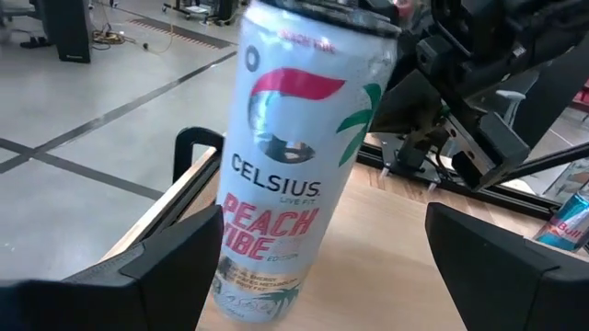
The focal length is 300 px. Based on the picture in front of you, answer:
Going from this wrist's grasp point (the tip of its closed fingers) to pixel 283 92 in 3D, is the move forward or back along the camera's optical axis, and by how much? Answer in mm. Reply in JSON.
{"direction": "back", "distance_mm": 21}

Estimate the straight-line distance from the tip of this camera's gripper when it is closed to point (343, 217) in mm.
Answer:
158

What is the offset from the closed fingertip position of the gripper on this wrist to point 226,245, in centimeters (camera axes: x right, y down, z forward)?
(-4.0, 1.5, 1.9)

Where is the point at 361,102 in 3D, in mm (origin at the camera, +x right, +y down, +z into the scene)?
(21, -21, 95)

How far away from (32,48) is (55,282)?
12.950 ft

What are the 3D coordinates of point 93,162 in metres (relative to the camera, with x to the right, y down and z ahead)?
(-1.212, -0.034, 1.765)

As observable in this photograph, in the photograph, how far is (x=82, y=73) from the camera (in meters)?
2.669

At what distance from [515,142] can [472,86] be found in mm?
56

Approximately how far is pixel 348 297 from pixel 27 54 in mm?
3731

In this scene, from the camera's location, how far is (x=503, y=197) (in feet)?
2.158

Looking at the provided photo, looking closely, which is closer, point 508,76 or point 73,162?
point 508,76

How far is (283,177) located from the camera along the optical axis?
0.103 metres

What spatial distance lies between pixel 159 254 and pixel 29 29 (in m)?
4.094

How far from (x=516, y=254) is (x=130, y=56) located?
3931mm

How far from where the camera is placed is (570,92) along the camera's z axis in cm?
269.5

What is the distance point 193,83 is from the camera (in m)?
3.086

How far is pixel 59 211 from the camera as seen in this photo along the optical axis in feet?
4.686

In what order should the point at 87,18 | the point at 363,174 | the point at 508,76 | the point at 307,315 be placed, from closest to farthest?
the point at 307,315 < the point at 508,76 < the point at 363,174 < the point at 87,18

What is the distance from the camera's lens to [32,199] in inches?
56.67

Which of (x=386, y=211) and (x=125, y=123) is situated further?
(x=125, y=123)

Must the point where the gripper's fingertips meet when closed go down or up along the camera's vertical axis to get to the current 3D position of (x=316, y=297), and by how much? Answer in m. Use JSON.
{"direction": "down", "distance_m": 0.063}

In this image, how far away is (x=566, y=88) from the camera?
2.696 metres

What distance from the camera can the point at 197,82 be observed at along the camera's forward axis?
3.135 m

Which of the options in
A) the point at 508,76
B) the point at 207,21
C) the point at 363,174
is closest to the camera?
the point at 508,76

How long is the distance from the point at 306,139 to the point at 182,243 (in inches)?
1.86

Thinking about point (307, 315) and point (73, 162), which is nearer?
point (307, 315)

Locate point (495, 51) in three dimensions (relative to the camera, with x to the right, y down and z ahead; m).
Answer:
(0.133, -0.077, 0.196)
